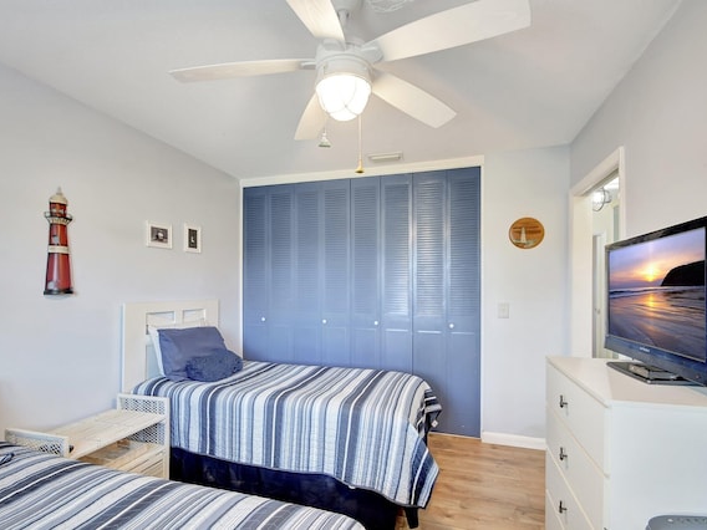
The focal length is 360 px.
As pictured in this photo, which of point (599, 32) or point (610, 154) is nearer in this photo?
point (599, 32)

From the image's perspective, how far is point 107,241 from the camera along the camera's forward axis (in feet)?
7.81

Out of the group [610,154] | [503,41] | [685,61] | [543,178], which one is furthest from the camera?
[543,178]

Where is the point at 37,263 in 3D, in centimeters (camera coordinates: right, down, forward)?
(-173, -1, 198)

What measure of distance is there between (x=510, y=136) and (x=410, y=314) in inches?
65.9

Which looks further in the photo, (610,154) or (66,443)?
(610,154)

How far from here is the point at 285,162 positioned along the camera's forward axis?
3.29 metres

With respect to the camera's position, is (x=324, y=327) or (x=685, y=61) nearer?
(x=685, y=61)

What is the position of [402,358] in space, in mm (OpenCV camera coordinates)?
(450, 862, 3309)

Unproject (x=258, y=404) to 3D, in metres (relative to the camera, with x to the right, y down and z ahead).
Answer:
(-0.57, 0.83, 2.15)

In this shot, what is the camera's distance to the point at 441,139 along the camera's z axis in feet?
9.07

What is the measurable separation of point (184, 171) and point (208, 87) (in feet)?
4.07

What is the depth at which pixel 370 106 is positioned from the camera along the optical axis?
7.34 ft

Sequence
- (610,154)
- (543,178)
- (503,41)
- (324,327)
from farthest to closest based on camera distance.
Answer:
(324,327) → (543,178) → (610,154) → (503,41)

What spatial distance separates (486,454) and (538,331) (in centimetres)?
106

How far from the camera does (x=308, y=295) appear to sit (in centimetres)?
360

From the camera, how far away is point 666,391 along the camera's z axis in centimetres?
114

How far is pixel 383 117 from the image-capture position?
2.39 m

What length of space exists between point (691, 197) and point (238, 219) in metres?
3.51

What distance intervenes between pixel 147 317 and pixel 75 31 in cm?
179

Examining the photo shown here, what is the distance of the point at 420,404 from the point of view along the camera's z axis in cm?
228

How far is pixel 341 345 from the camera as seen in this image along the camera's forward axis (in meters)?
3.49

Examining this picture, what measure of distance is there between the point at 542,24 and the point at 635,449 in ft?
5.25
